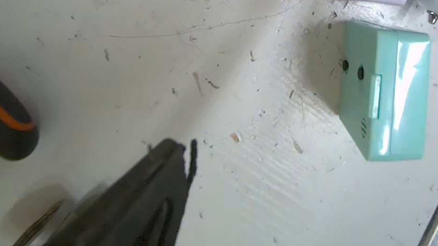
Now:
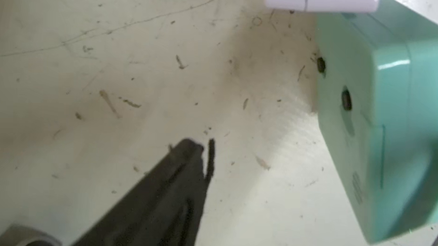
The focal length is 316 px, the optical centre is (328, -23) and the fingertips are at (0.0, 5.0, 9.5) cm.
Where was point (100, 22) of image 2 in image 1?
[205, 20]
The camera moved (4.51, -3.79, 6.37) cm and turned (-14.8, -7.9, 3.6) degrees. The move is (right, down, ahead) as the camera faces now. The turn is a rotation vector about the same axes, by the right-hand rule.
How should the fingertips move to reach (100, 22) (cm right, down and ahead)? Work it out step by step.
Match in image 1: (205, 20)
Lens distortion: small
Corrected for the turn = (205, 20) rotated by (14.8, 7.9, -3.6) degrees = (254, -56)
Parallax in x = 254 - 100 = 154 px
Pixels from centre = 254 - 328 = -74 px
Depth = (focal length * move right - pixels from centre * move ahead) / parallax = (316 * 4.51 - (-74) * 6.37) / 154 = (1425.16 - (-471.38)) / 154 = 1896.54 / 154 = 12.3 cm
Right of the camera ~ -8.9 cm
Down from the camera ~ 1.6 cm
Offset = (right, down, depth) - fingertips = (-8.9, 1.6, 12.3) - (0.0, 5.0, 9.5) = (-8.9, -3.4, 2.8) cm
If I closed now, would that point be between the fingertips? no
